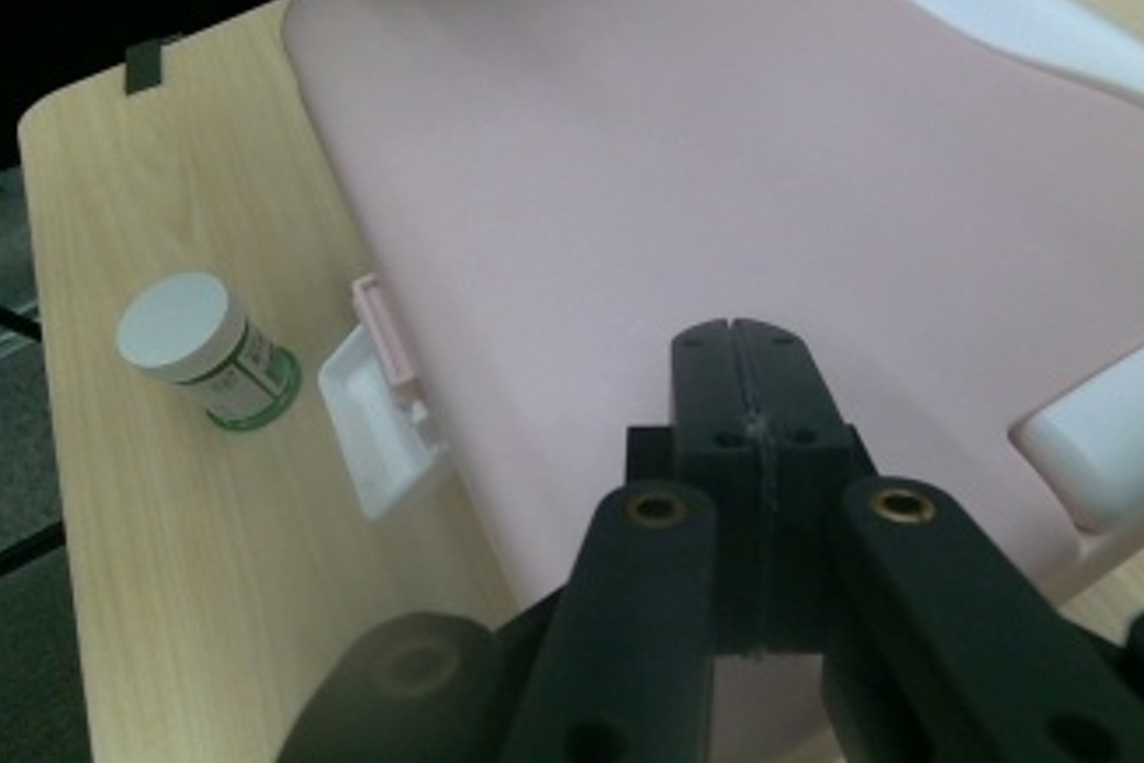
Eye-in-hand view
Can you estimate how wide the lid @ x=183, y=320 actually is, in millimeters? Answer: about 38 mm
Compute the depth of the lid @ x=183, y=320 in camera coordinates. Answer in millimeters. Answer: about 267 mm
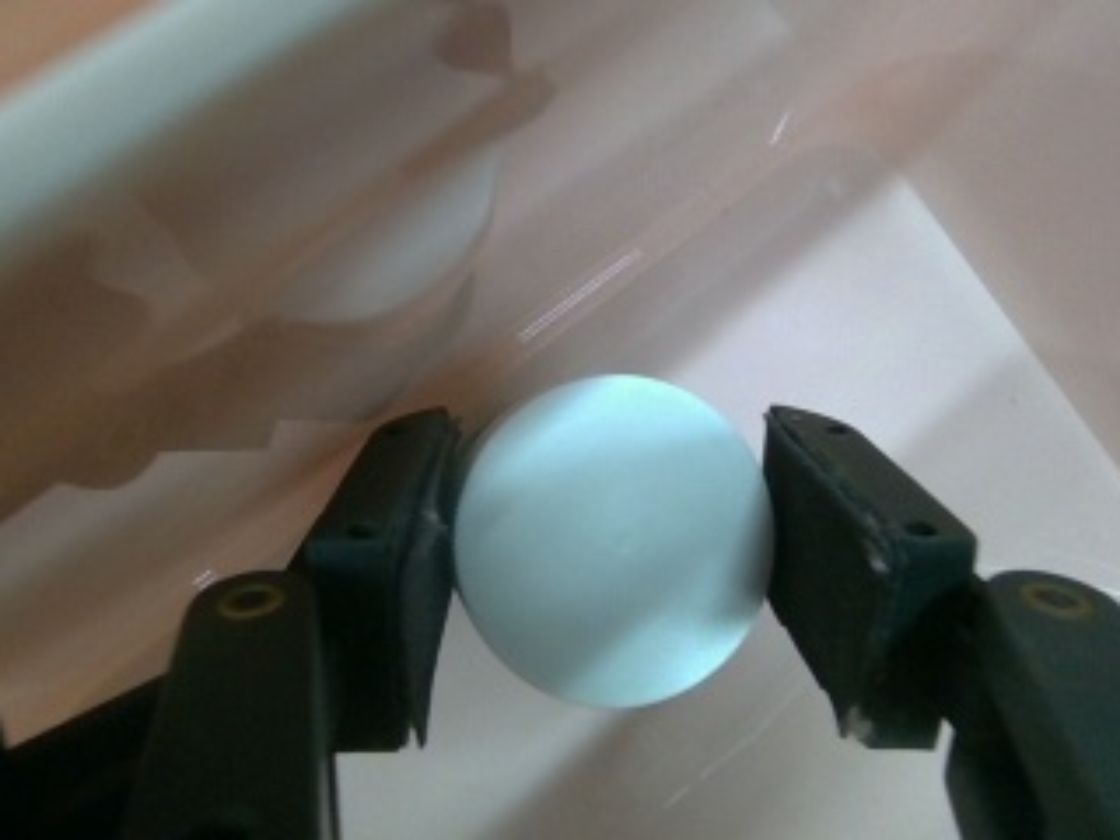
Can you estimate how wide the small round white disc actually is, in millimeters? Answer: about 33 mm
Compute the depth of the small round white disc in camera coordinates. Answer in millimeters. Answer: about 75 mm
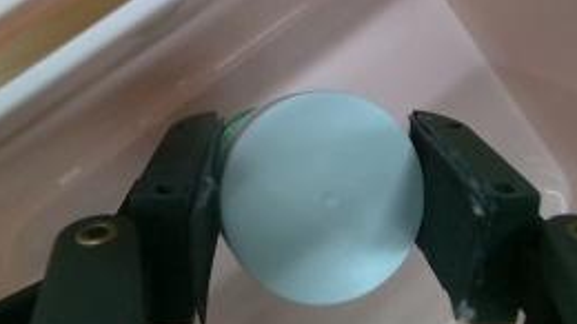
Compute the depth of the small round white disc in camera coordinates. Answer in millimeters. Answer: about 77 mm
